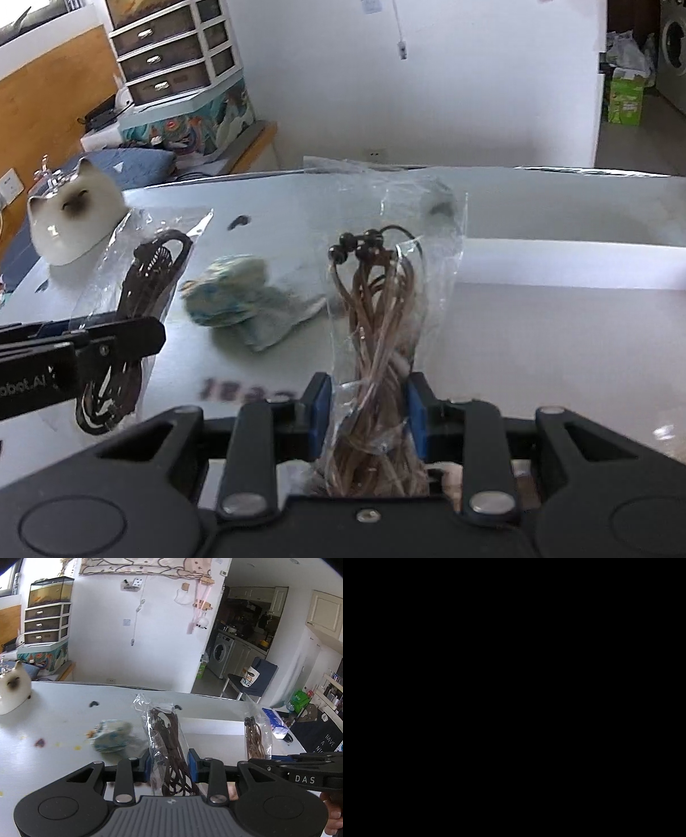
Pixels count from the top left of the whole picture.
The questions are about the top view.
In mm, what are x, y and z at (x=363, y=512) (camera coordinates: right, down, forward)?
(3, 34, 56)

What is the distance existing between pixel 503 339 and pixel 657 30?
10.972 ft

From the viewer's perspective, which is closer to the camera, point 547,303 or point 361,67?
point 547,303

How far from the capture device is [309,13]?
1101mm

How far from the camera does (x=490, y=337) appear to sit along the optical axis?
1.073 feet

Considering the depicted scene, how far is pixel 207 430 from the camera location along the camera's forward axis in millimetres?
88

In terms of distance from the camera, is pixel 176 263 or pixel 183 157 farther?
pixel 183 157

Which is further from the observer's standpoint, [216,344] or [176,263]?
[216,344]

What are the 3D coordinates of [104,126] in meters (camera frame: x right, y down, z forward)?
(-0.830, -0.519, 1.222)

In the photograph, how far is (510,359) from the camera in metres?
0.307

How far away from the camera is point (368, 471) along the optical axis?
12.6cm

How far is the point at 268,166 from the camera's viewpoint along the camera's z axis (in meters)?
1.436

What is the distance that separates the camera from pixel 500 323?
0.334 meters

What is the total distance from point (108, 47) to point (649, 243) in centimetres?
176.5

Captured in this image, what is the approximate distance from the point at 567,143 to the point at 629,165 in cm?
79.6

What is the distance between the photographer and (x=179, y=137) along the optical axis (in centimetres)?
114.7

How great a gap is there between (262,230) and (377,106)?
36.85 inches

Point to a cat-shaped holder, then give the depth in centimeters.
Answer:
(73,213), 54.3 centimeters

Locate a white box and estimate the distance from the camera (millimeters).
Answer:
(579, 315), 318 millimeters
